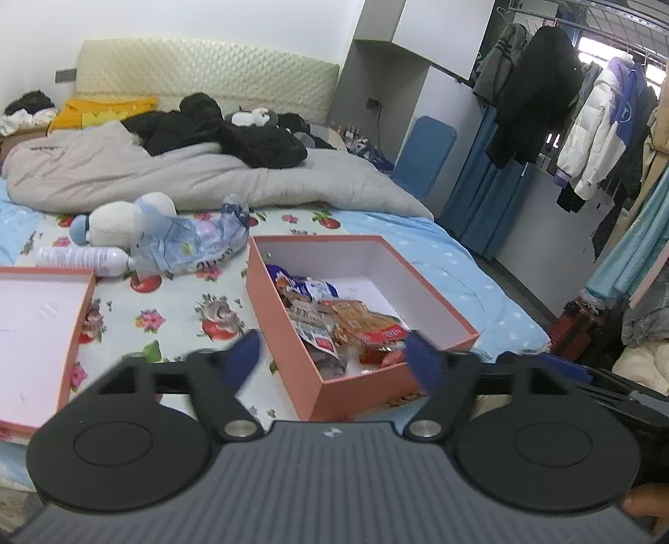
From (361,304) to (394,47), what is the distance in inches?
71.94

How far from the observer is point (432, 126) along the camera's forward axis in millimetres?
1840

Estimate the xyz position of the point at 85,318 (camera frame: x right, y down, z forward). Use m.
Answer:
(-0.442, 0.098, 0.418)

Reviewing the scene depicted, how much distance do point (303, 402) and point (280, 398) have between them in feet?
0.205

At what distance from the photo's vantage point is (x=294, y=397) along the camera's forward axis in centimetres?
42.2

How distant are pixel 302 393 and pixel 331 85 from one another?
2175 mm

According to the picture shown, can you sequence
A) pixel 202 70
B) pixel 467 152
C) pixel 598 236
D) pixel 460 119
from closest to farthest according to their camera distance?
pixel 598 236, pixel 202 70, pixel 460 119, pixel 467 152

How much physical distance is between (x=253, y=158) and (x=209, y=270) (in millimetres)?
528

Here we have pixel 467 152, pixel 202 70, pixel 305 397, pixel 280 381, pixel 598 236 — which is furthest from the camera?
pixel 467 152

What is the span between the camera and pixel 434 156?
1846 mm

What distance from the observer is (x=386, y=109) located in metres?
2.174

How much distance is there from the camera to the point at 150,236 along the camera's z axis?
22.95 inches

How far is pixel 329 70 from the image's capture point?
193.2cm

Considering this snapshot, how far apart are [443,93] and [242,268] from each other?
2003 millimetres

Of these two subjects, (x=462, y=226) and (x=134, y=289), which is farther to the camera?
(x=462, y=226)

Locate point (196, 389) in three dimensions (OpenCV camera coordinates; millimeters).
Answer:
(-37, 34, 72)

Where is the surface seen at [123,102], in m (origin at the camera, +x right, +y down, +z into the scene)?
(-1.270, -0.965, 1.376)

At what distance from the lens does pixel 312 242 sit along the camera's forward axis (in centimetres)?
64.9

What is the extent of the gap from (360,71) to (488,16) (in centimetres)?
112.4

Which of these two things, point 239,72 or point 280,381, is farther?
point 239,72

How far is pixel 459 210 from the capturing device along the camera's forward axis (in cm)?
256.9

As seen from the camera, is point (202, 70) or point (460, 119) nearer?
point (202, 70)

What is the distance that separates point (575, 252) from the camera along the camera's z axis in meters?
1.783
